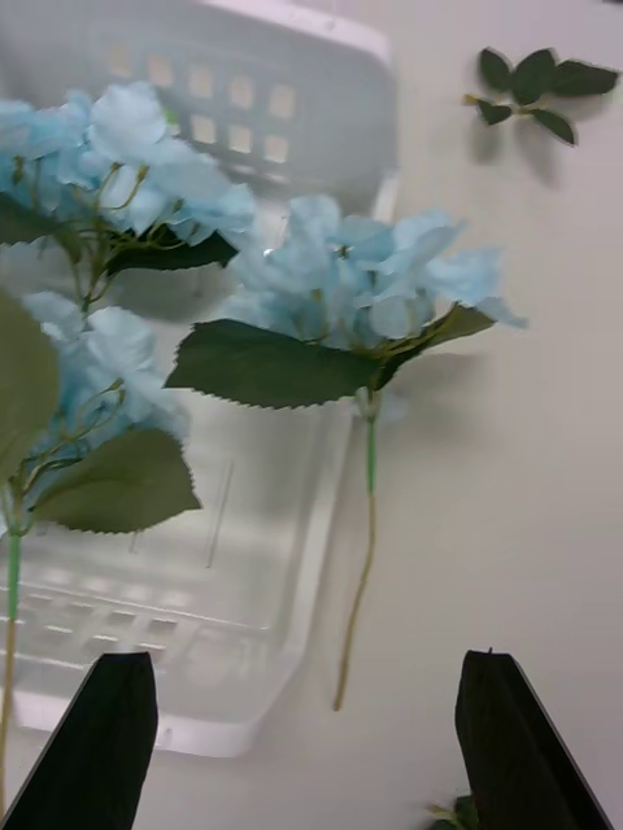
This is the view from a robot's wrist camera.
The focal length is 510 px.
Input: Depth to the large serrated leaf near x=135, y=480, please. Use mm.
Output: The camera is 316 millimeters from the large serrated leaf near x=135, y=480.
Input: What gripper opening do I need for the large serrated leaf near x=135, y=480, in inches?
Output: About 3.6 inches across.
